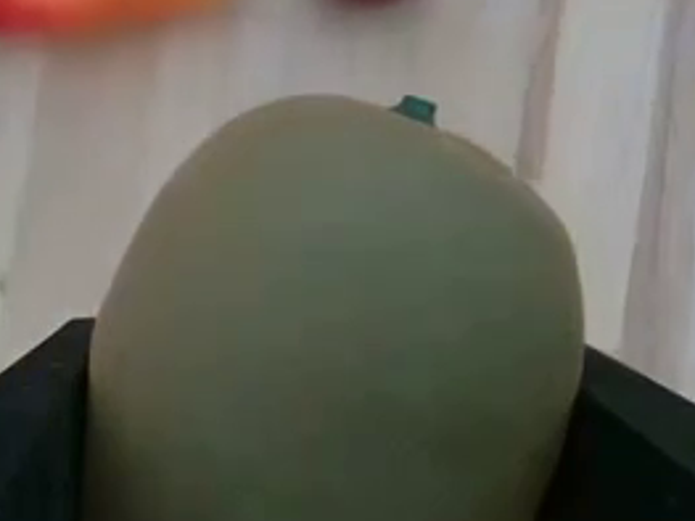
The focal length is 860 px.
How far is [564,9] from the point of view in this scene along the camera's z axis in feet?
1.072

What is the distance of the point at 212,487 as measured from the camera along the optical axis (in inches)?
3.09

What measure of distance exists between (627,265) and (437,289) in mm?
265

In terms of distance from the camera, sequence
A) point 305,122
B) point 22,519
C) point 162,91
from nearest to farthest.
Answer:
1. point 22,519
2. point 305,122
3. point 162,91

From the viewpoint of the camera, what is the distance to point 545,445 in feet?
0.288

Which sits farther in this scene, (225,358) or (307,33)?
(307,33)

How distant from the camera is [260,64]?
32.0 cm

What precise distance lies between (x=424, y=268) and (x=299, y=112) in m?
0.021

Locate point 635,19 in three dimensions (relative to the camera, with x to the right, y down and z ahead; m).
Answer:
(0.105, -0.090, 0.329)

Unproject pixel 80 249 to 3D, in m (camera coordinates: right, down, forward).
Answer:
(-0.102, -0.004, 0.315)

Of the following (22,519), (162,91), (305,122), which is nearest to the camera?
(22,519)

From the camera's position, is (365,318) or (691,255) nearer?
(365,318)

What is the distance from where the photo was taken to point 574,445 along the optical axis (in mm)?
89

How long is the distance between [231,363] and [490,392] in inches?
0.94

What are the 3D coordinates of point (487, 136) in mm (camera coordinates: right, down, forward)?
(50, -47, 325)

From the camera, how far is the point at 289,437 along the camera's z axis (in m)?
0.079

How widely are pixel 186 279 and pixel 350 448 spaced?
2.2 cm

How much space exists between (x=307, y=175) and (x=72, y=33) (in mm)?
232

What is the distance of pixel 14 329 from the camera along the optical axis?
0.314m

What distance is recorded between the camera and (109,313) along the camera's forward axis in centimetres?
8.7

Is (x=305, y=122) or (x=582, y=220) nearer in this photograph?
(x=305, y=122)

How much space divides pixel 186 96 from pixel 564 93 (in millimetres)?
141

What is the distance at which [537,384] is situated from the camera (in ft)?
0.279
